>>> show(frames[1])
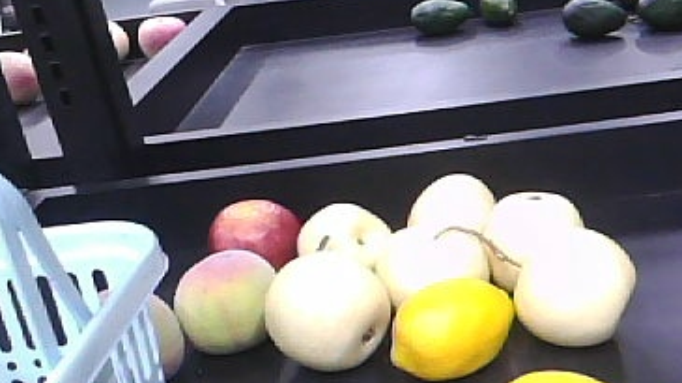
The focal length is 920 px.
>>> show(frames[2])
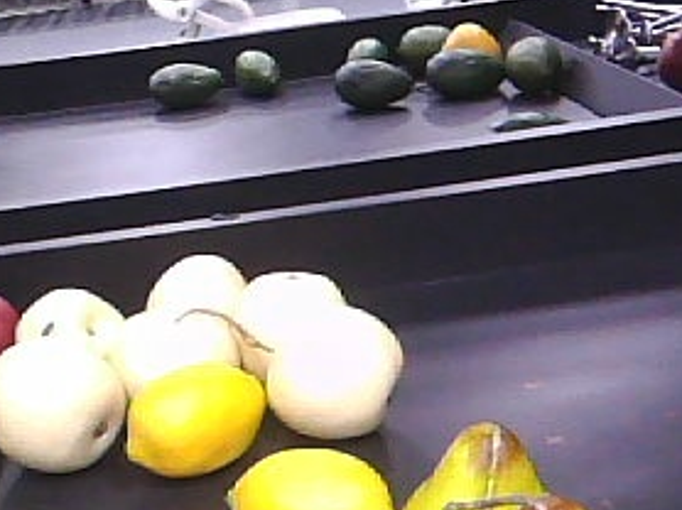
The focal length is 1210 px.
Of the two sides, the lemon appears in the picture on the left.
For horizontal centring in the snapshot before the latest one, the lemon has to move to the left.
